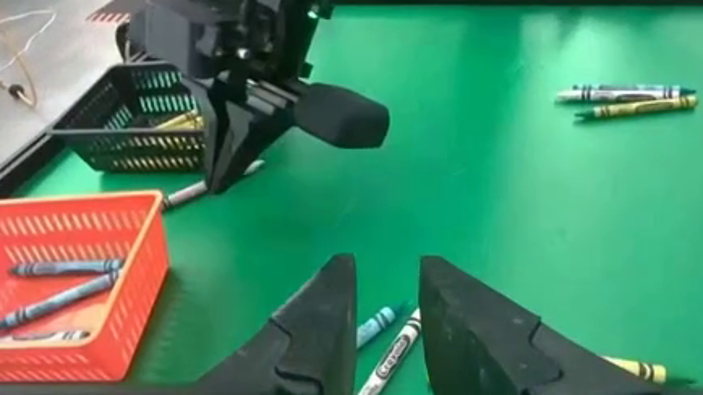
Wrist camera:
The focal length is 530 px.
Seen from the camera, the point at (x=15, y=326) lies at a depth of 32.9 cm.
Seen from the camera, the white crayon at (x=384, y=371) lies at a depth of 27.4 cm.
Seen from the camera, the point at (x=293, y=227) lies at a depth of 37.3 cm.
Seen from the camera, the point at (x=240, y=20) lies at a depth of 27.3 cm.
